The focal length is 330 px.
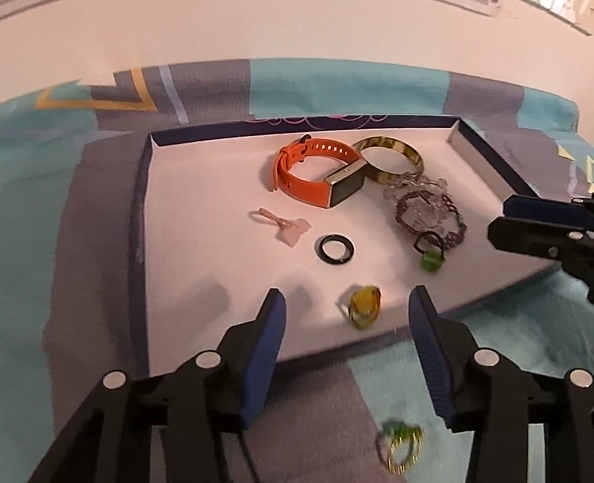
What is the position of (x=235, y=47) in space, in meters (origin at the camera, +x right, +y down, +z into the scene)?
(-0.070, -0.195, 0.293)

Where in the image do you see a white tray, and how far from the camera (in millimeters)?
(214, 274), 190 millimeters

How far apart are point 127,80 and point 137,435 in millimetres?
316

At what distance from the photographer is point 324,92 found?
0.33 metres

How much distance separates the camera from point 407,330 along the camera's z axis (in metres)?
0.15

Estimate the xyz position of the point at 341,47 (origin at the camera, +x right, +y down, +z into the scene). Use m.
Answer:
(0.044, -0.213, 0.318)

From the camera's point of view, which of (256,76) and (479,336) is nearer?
(479,336)

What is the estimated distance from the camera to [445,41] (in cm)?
33.1

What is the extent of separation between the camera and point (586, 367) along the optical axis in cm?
15.3

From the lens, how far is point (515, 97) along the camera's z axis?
1.301 feet

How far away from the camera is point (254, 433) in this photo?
137 millimetres

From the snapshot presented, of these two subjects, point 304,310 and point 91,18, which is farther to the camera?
point 91,18

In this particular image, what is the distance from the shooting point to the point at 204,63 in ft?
0.95

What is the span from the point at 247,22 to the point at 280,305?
0.29 meters

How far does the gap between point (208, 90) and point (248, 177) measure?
128mm

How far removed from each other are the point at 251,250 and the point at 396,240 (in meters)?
0.10

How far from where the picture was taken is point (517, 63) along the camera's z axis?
37.0cm

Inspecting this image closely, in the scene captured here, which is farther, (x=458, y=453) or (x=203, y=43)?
(x=203, y=43)

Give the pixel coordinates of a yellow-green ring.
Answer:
(363, 306)
